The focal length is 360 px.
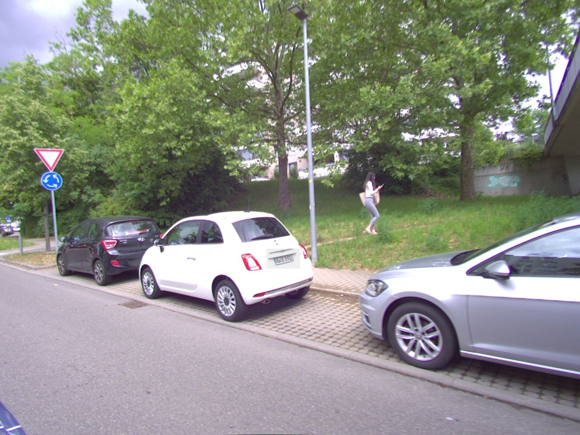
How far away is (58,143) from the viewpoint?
13729mm

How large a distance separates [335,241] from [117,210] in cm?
1344

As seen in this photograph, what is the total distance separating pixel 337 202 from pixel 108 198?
1377 cm

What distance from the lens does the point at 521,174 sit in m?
26.4

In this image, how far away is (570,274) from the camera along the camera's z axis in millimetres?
2759

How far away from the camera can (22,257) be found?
1340 cm

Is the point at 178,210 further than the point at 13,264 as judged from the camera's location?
Yes

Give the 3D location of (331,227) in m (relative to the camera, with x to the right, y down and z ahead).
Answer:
(1.37, 0.34, 12.03)

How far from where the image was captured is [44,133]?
12235mm

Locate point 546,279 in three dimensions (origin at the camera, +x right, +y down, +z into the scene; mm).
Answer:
(1952, 462, 2867)

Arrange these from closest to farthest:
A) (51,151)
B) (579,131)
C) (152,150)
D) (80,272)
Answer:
1. (80,272)
2. (51,151)
3. (152,150)
4. (579,131)

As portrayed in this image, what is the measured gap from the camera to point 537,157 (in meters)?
25.6

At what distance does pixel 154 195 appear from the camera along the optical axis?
58.9 ft

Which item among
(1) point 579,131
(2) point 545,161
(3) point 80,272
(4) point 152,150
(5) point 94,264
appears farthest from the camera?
(2) point 545,161

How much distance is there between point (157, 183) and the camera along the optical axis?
18.0m

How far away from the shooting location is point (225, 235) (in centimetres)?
519

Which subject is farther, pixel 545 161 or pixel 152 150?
pixel 545 161

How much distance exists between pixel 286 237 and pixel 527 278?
3327 millimetres

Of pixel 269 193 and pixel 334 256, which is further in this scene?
pixel 269 193

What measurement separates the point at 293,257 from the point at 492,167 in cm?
2673

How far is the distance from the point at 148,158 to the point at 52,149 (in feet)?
15.5

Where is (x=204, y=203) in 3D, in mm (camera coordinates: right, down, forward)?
(-4873, -743, 20308)

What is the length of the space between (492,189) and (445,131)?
734 inches
